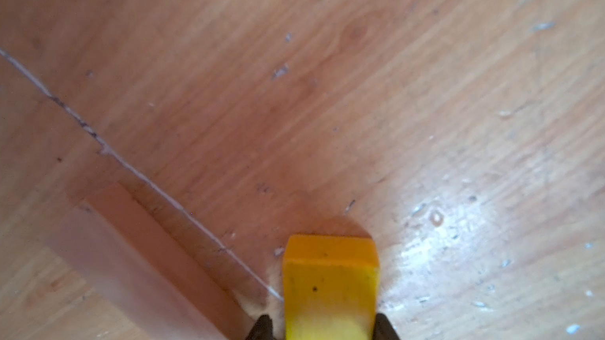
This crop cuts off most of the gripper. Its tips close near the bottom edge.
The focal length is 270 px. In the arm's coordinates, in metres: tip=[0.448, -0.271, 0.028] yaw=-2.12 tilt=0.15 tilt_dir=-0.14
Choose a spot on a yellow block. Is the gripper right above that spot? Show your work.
Yellow block: pixel (327, 273)
Spot straight below the gripper: (322, 327)
Offset right in the image ~ 0.002 m
Offset up in the image ~ 0.028 m
Image right, in the arm's axes = (cos(yaw), sin(yaw)) = (cos(-2.12), sin(-2.12)) = (-0.522, -0.853)
Image up, in the arm's axes = (-sin(yaw), cos(yaw)) = (0.853, -0.522)
Move = offset right * image right + offset up * image up = 0.002 * (-0.522, -0.853) + 0.028 * (0.853, -0.522) = (0.023, -0.016) m
Goal = tip + move = (0.448, -0.271) + (0.023, -0.016) = (0.471, -0.287) m
Length of the move = sqrt(0.023**2 + (-0.016)**2) = 0.028 m
Lined up (within 0.02 m)? 0.028 >= 0.02, so no
